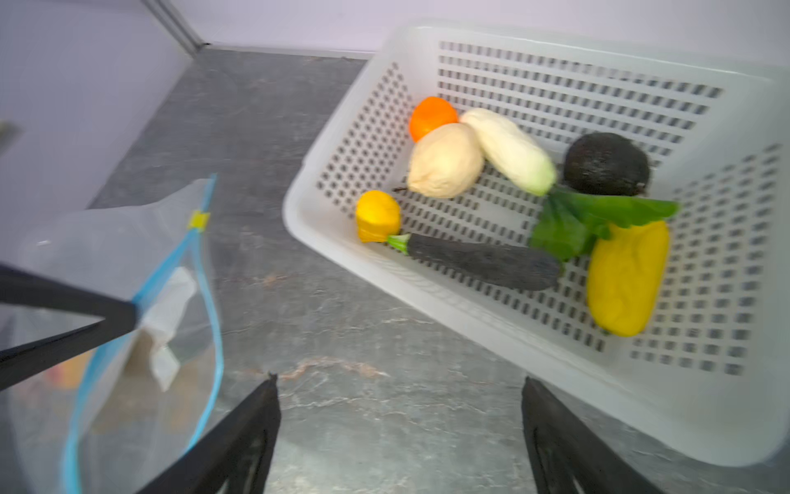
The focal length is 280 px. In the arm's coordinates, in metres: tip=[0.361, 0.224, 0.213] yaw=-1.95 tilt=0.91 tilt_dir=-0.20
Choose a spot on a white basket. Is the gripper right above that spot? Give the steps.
White basket: pixel (470, 324)
Spot straight below the gripper: (442, 379)
Error right in the image ≈ 0.030 m
Error up in the image ≈ 0.033 m
Image right, in the arm's axes = (cos(yaw), sin(yaw)) = (cos(-1.95), sin(-1.95)) = (-0.370, -0.929)
Image up, in the arm's axes = (-sin(yaw), cos(yaw)) = (0.929, -0.370)
Move = error right · image right + error up · image up = 0.030 · (-0.370, -0.929) + 0.033 · (0.929, -0.370) = (0.020, -0.040) m
New position = tip + move = (0.361, 0.224) + (0.020, -0.040) = (0.381, 0.184) m
Length of the move = √(0.020² + (-0.040)²) = 0.045 m
Lined up (within 0.02 m)? 0.045 ≥ 0.02, so no
